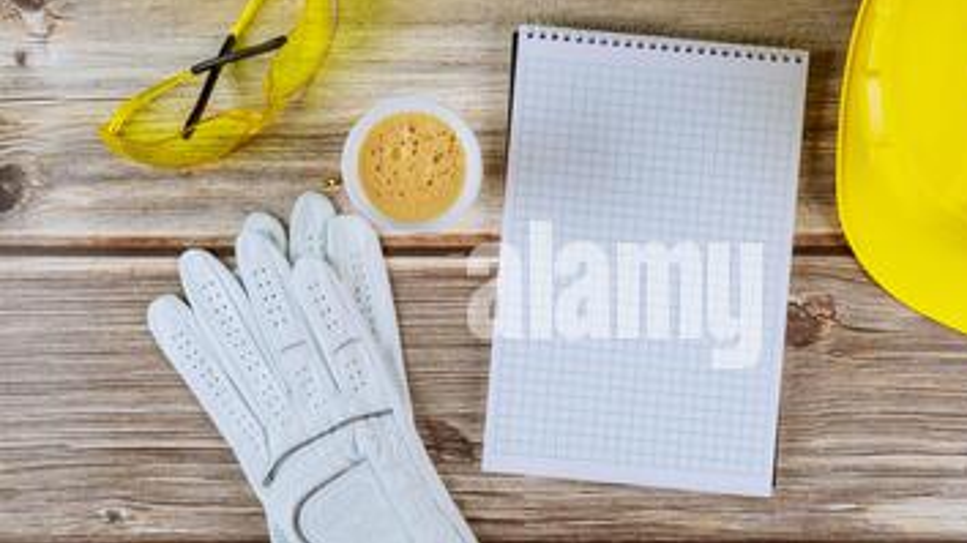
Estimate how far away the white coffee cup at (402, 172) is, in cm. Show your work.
Opposite edges: (340, 163), (483, 163)
True span: about 9.5 cm
Span in pixels = 483 - 340 = 143 px
Focal length: about 1340 px
Distance = focal length * true span / span in pixels = 1340 * 9.5 / 143 = 89.0 cm
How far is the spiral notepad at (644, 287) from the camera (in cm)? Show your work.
Opposite edges: (659, 35), (621, 484)
True span: about 30.3 cm
Span in pixels = sqrt((659 - 621)^2 + (484 - 35)^2) = 451 px
Distance = focal length * true span / span in pixels = 1340 * 30.3 / 451 = 90.0 cm
